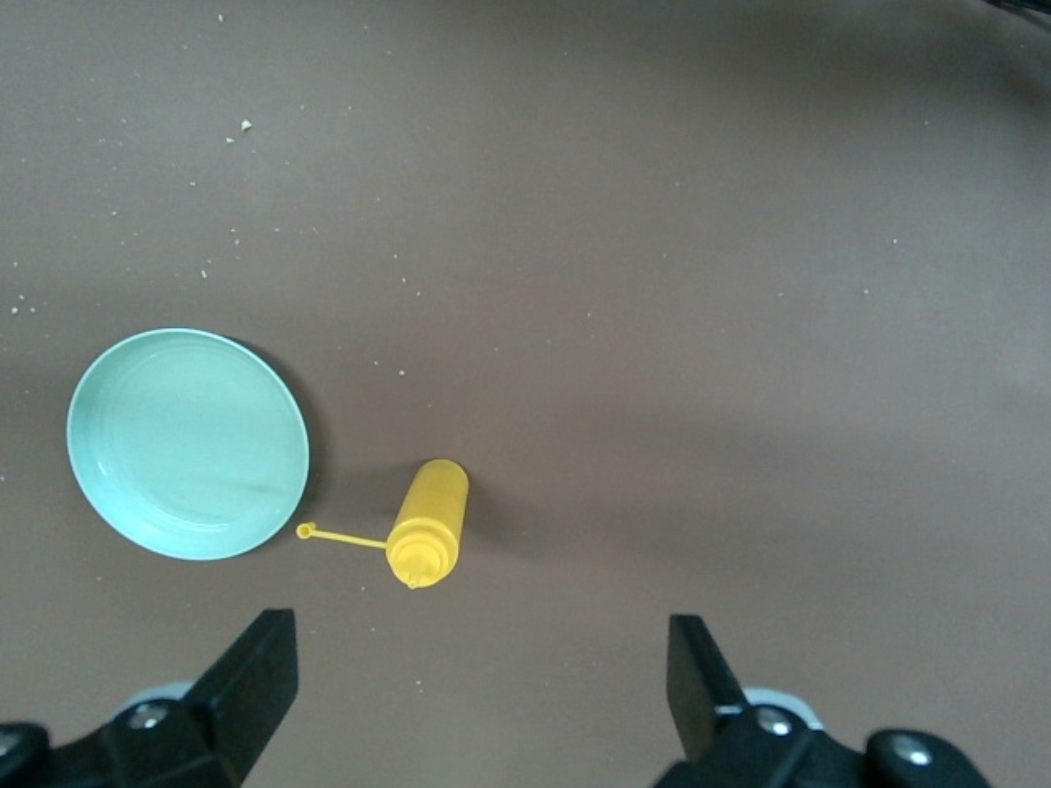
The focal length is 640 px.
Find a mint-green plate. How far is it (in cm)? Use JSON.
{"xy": [188, 442], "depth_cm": 54.2}
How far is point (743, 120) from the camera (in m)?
0.50
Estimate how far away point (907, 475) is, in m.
0.56
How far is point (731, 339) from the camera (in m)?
0.53
